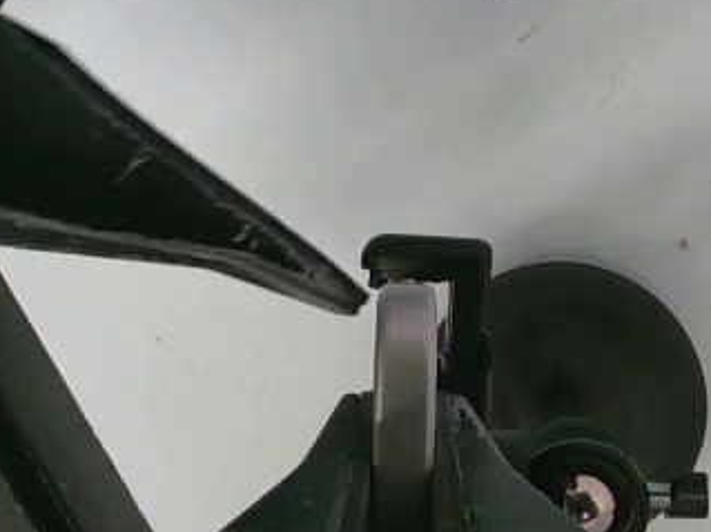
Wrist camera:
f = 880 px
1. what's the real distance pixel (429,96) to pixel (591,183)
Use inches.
Best guess: 2.9 inches.
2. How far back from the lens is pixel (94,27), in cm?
I'd say 36.8 centimetres.
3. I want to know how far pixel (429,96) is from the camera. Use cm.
I'd say 35.4 centimetres.
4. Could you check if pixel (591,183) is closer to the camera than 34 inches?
yes
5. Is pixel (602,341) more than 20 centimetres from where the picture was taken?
yes
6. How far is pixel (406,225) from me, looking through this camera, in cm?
It's about 35.4 centimetres away.
